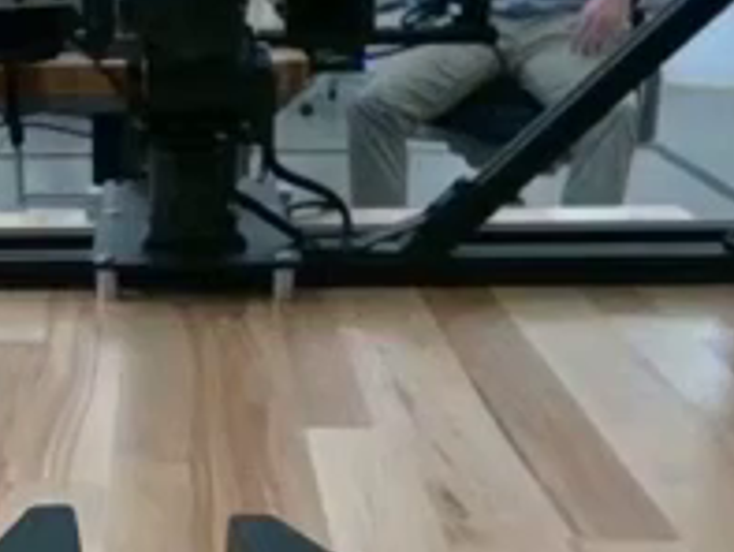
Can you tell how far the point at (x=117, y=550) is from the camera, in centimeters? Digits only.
45.9
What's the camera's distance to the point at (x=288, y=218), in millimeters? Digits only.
781
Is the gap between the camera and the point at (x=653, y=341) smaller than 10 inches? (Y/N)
N
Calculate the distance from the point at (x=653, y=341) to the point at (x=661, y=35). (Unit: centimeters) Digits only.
17.8
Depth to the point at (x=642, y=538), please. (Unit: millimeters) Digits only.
501
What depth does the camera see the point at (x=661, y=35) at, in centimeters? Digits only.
76.0
